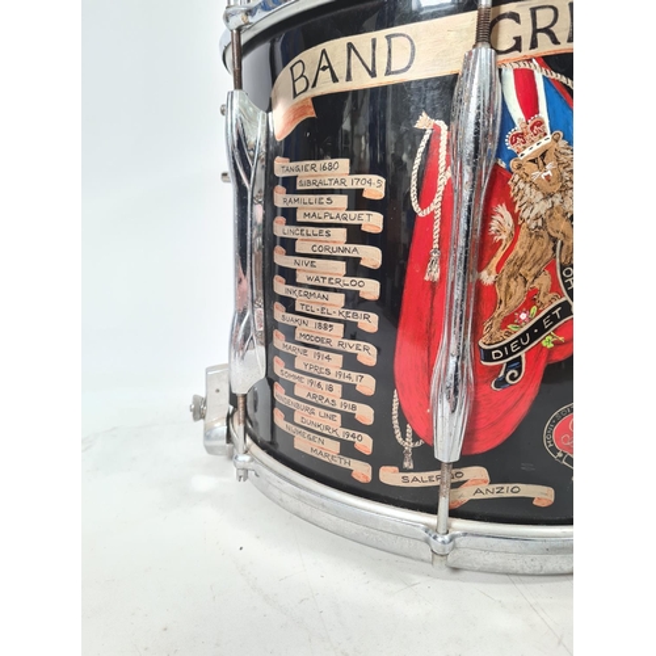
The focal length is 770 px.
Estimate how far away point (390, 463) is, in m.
0.424
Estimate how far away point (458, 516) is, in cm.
41.7
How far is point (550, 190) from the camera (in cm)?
37.9
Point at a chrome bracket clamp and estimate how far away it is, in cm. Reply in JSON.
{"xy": [214, 411], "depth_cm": 55.4}
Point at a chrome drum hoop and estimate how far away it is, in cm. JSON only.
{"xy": [412, 526], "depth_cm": 41.7}
